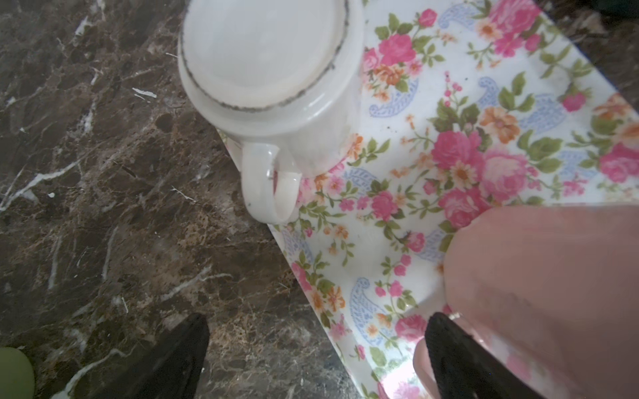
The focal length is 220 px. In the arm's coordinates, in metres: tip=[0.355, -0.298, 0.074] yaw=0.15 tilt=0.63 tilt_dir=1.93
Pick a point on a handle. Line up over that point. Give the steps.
Handle: at (269, 197)
Where the gripper would land: (327, 295)
Error right in the picture ≈ -0.020 m
Error up in the picture ≈ 0.053 m
Picture right, in the arm's axes = (cos(yaw), sin(yaw)) = (cos(0.15), sin(0.15)) = (0.989, 0.149)
Picture up, in the arm's axes = (-sin(yaw), cos(yaw)) = (-0.149, 0.989)
Move = error right × picture right + error up × picture up = -0.020 × (0.989, 0.149) + 0.053 × (-0.149, 0.989) = (-0.028, 0.049) m
Goal = tip + move = (0.355, -0.298) + (-0.028, 0.049) = (0.327, -0.249) m
Length of the move = √((-0.028)² + 0.049²) = 0.056 m
Already lined up (within 0.02 m)? 0.056 ≥ 0.02, so no
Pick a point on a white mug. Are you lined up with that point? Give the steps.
White mug: at (269, 60)
Where the gripper would land: (327, 295)
Error right in the picture ≈ -0.013 m
Error up in the picture ≈ 0.098 m
Picture right, in the arm's axes = (cos(yaw), sin(yaw)) = (cos(0.15), sin(0.15)) = (0.989, 0.149)
Picture up, in the arm's axes = (-sin(yaw), cos(yaw)) = (-0.149, 0.989)
Move = error right × picture right + error up × picture up = -0.013 × (0.989, 0.149) + 0.098 × (-0.149, 0.989) = (-0.027, 0.095) m
Goal = tip + move = (0.355, -0.298) + (-0.027, 0.095) = (0.328, -0.203) m
Length of the move = √((-0.027)² + 0.095²) = 0.099 m
Lined up (within 0.02 m)? 0.099 ≥ 0.02, so no
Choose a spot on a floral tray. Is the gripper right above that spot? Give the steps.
Floral tray: at (496, 122)
Where the gripper would land: (327, 295)
Error right in the picture ≈ 0.114 m
Error up in the picture ≈ 0.104 m
Picture right, in the arm's axes = (cos(yaw), sin(yaw)) = (cos(0.15), sin(0.15)) = (0.989, 0.149)
Picture up, in the arm's axes = (-sin(yaw), cos(yaw)) = (-0.149, 0.989)
Move = error right × picture right + error up × picture up = 0.114 × (0.989, 0.149) + 0.104 × (-0.149, 0.989) = (0.097, 0.120) m
Goal = tip + move = (0.355, -0.298) + (0.097, 0.120) = (0.452, -0.178) m
Length of the move = √(0.097² + 0.120²) = 0.154 m
Lined up (within 0.02 m)? 0.154 ≥ 0.02, so no
